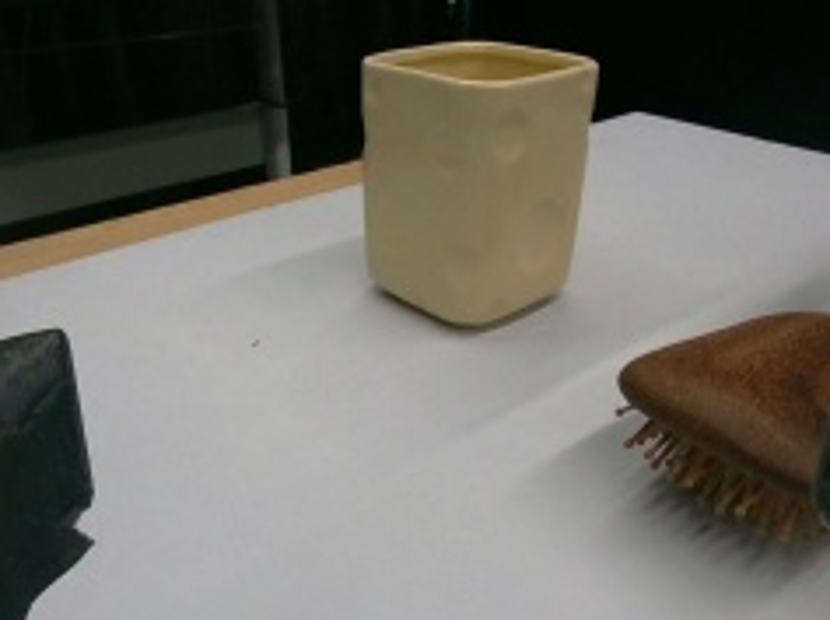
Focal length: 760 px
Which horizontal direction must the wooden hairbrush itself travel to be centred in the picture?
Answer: left
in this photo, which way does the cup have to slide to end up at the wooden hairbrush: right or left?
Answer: right
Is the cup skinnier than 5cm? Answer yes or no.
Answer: No.
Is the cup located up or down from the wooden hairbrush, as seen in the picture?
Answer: up
